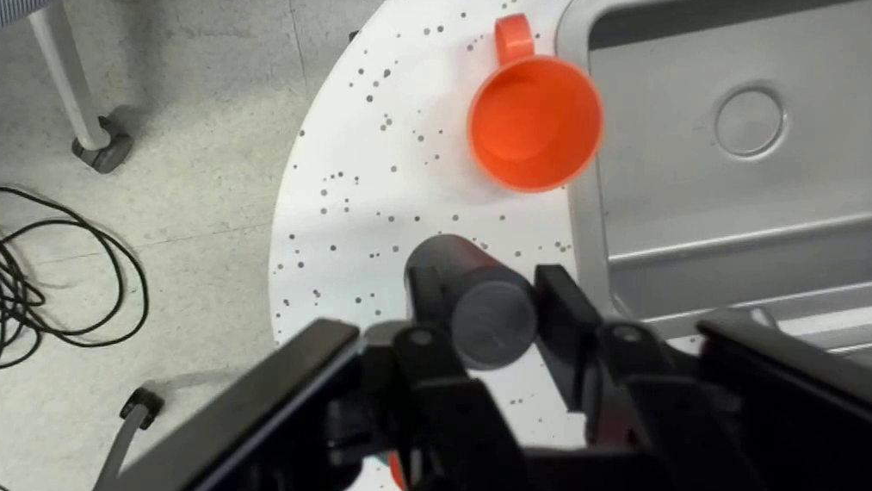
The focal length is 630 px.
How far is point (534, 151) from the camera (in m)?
0.300
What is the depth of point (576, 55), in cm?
29.0
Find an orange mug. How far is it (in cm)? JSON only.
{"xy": [535, 111], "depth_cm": 29.7}
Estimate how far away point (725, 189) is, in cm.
37.5
